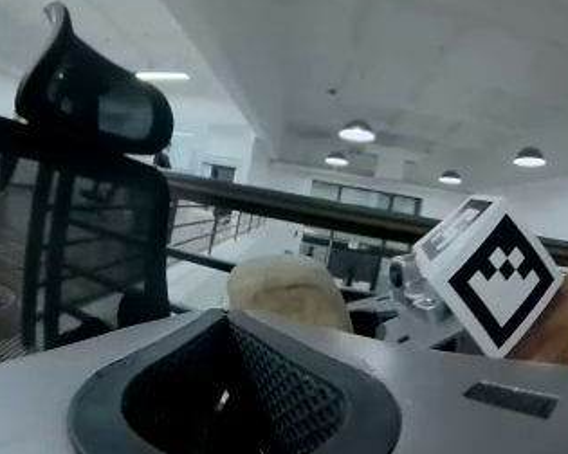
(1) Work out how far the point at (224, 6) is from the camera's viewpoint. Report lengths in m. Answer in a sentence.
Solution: The distance between the camera and the point at (224, 6) comes out to 1.96 meters.
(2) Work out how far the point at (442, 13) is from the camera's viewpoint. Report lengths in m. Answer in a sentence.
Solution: The distance between the camera and the point at (442, 13) comes out to 3.00 meters.
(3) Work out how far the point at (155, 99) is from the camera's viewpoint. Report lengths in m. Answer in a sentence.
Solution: The distance between the camera and the point at (155, 99) comes out to 0.46 meters.
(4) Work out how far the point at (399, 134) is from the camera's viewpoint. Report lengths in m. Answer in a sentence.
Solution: The distance between the camera and the point at (399, 134) comes out to 7.74 meters.
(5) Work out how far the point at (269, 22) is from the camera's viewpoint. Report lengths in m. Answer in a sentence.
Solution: The distance between the camera and the point at (269, 22) comes out to 3.39 meters.
